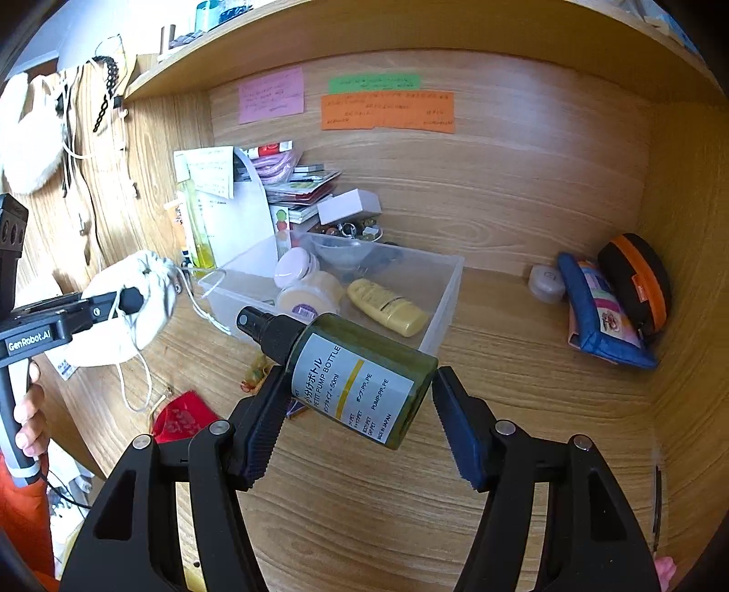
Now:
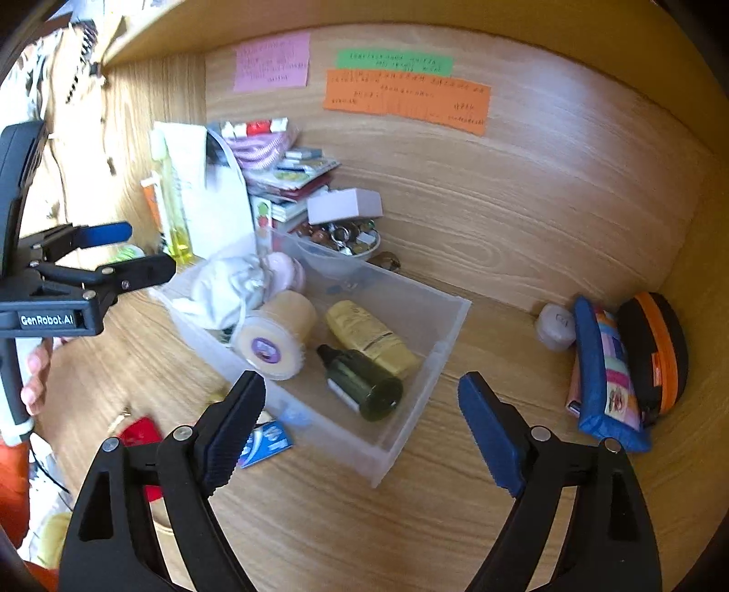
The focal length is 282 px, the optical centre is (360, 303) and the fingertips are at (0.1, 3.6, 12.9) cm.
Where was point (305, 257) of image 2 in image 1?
[321, 253]
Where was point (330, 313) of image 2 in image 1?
[350, 288]
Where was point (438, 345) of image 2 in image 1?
[443, 300]
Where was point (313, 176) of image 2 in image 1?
[321, 183]
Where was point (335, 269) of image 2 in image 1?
[347, 258]
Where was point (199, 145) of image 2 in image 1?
[227, 161]
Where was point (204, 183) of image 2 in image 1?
[233, 194]
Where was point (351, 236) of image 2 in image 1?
[358, 231]
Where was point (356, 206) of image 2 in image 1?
[359, 201]
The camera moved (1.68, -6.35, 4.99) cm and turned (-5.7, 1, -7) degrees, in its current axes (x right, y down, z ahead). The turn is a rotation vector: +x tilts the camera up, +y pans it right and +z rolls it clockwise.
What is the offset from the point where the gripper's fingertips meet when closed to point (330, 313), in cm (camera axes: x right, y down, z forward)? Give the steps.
Same point in image 1: (350, 288)
Lens distortion: small
Without the rotation = (350, 288) rotated by (5.7, -1, 7) degrees = (349, 258)
Parallax in y = 258 − 313 = -55 px
Pixels from centre = 258 − 303 = -45 px
Depth = (focal length × move down − pixels from centre × move ahead) ÷ parallax = (282 × (-6.35) − (-45) × 4.99) ÷ (-55) = (-1790.7 − (-224.55)) ÷ (-55) = -1566.15 ÷ (-55) = 28.5 cm
Right of the camera = (x − centre x) × depth ÷ focal length = (330 − 360) × 28.5 ÷ 282 = -3.0 cm
Down from the camera = (y − centre y) × depth ÷ focal length = (313 − 303) × 28.5 ÷ 282 = 1.0 cm
Offset = (right, down, depth) − fingertips = (-3.0, 1.0, 28.5) − (0.1, 3.6, 12.9) = (-3.1, -2.6, 15.6) cm
Is that point where the fingertips would close? no
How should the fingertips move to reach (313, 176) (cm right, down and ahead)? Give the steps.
Same point in image 1: (321, 183)
Lens distortion: small
Without the rotation = (321, 183) rotated by (5.7, -1, 7) degrees = (331, 144)
Parallax in y = 144 − 176 = -32 px
Pixels from centre = 144 − 303 = -159 px
Depth = (focal length × move down − pixels from centre × move ahead) ÷ parallax = (282 × (-6.35) − (-159) × 4.99) ÷ (-32) = (-1790.7 − (-793.41)) ÷ (-32) = -997.29 ÷ (-32) = 31.2 cm
Right of the camera ≈ -5.6 cm
Down from the camera ≈ -15.2 cm
Offset = (right, down, depth) − fingertips = (-5.6, -15.2, 31.2) − (0.1, 3.6, 12.9) = (-5.7, -18.8, 18.3) cm
Is that point where the fingertips would close? no
